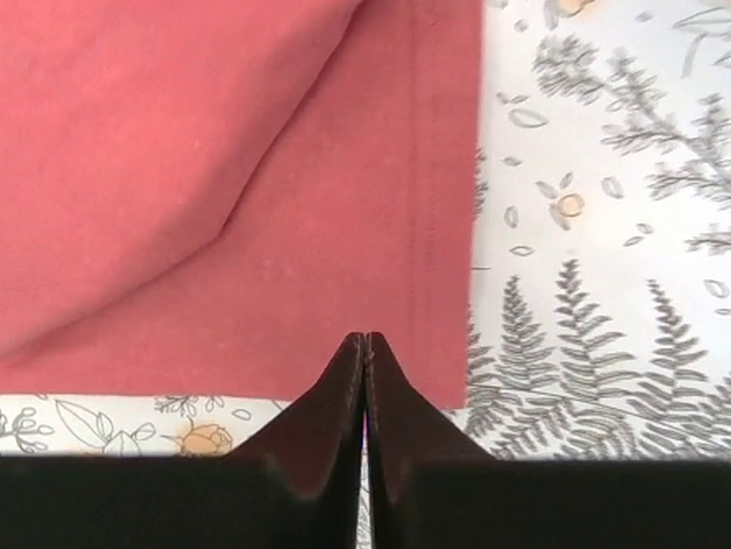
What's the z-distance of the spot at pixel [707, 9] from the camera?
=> 18.6 centimeters
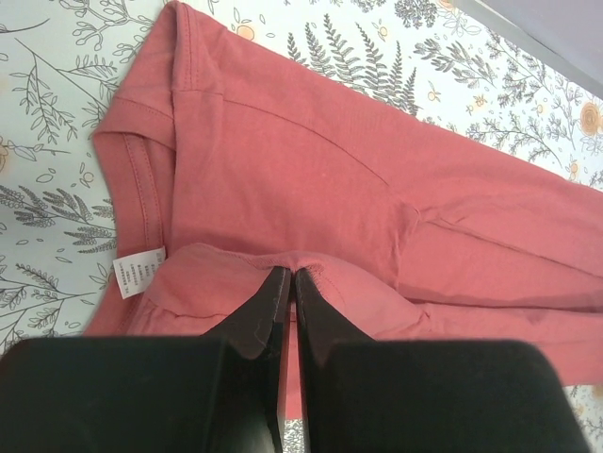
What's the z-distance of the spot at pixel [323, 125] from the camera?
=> 29.0 centimeters
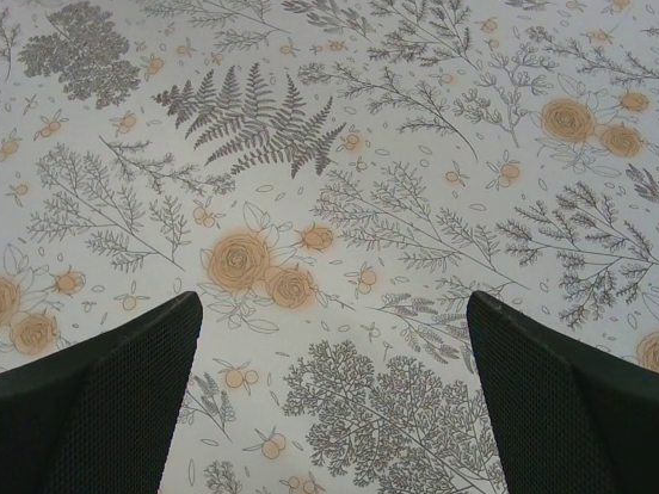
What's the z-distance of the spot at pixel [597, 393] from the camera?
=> 7.5 centimeters
